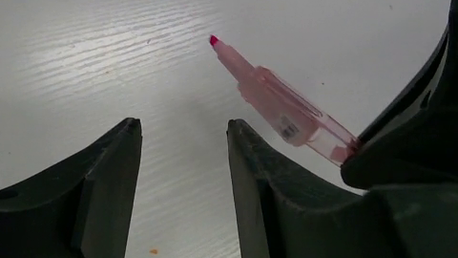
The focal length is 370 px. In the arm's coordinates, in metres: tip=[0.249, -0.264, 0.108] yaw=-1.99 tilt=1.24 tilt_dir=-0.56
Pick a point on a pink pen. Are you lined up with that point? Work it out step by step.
Pink pen: at (301, 124)
Spot straight below the gripper: (133, 156)
Offset right in the picture ≈ 0.074 m
Offset up in the picture ≈ 0.010 m
Picture right, in the arm's axes = (cos(yaw), sin(yaw)) = (cos(-1.99), sin(-1.99)) = (-0.407, -0.913)
Picture up, in the arm's axes = (-sin(yaw), cos(yaw)) = (0.913, -0.407)
Move = offset right × picture right + offset up × picture up = 0.074 × (-0.407, -0.913) + 0.010 × (0.913, -0.407) = (-0.021, -0.072) m
Goal = tip + move = (0.249, -0.264) + (-0.021, -0.072) = (0.228, -0.336) m
Length of the move = √((-0.021)² + (-0.072)²) = 0.075 m
Lined up (within 0.02 m)? 0.075 ≥ 0.02, so no
